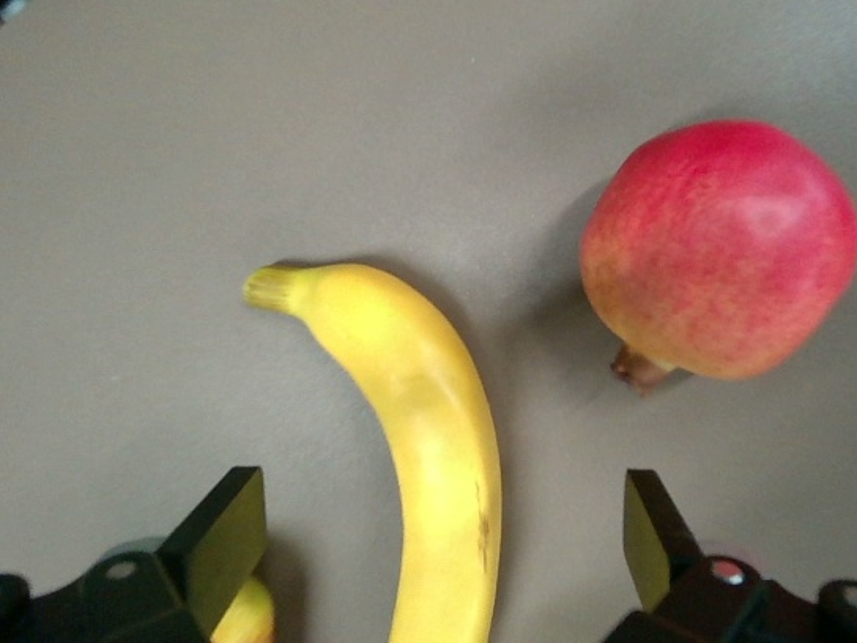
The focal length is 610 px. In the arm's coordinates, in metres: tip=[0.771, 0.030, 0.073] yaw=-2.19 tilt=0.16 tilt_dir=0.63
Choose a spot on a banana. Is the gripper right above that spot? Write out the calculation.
Banana: at (422, 438)
Where the gripper would land: (469, 453)
Error right in the picture ≈ -0.016 m
Error up in the picture ≈ 0.005 m
Picture right, in the arm's axes = (cos(yaw), sin(yaw)) = (cos(-2.19), sin(-2.19)) = (-0.580, -0.814)
Picture up, in the arm's axes = (-sin(yaw), cos(yaw)) = (0.814, -0.580)
Move = error right · picture right + error up · picture up = -0.016 · (-0.580, -0.814) + 0.005 · (0.814, -0.580) = (0.013, 0.010) m
Goal = tip + move = (0.771, 0.030) + (0.013, 0.010) = (0.784, 0.040) m
Distance to move = √(0.013² + 0.010²) = 0.016 m
Lined up (within 0.02 m)? 0.016 < 0.02, so yes
